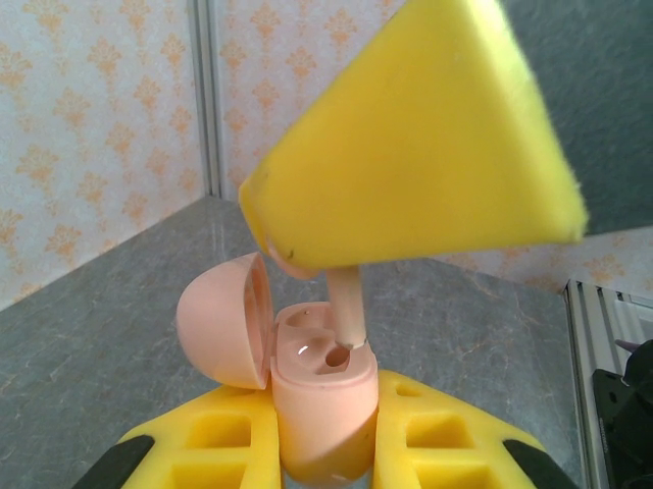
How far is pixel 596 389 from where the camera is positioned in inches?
18.74

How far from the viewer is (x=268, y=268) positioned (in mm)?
649

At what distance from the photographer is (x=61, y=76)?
21.69 inches

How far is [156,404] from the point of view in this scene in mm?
425

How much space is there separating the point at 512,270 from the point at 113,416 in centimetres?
64.7

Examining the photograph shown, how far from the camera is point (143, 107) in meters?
0.687

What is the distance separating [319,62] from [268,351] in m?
0.700

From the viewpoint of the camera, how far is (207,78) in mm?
770

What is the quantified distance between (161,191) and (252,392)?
2.545 feet

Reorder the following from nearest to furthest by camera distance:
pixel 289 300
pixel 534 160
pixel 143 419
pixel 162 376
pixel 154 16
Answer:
pixel 534 160 → pixel 143 419 → pixel 162 376 → pixel 289 300 → pixel 154 16

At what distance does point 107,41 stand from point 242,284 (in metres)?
0.686

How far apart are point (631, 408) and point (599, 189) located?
19.53 inches

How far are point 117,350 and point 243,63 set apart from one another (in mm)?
549

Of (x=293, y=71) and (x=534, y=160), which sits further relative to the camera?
(x=293, y=71)

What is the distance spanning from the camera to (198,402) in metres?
0.071

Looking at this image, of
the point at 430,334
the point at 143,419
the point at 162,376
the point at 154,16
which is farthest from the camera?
the point at 154,16

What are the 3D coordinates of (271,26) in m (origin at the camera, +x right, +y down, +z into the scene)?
(-0.087, -0.381, 0.695)

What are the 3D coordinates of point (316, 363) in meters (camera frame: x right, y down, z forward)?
(-0.001, 0.021, 0.073)

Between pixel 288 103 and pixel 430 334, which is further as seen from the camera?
pixel 288 103

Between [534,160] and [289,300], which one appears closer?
[534,160]

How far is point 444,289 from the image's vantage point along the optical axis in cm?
63.2

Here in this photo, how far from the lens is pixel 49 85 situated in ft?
1.766

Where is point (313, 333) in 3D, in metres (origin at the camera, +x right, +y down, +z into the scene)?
(-0.002, 0.017, 0.079)
